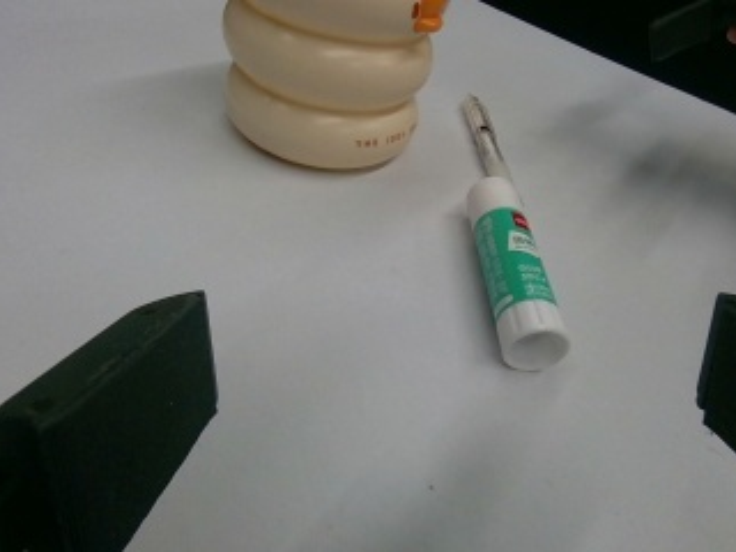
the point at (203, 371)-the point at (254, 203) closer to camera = point at (203, 371)
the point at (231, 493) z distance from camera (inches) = 6
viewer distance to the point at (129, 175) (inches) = 9
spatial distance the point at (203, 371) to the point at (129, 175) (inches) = 7
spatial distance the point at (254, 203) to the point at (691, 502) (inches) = 8
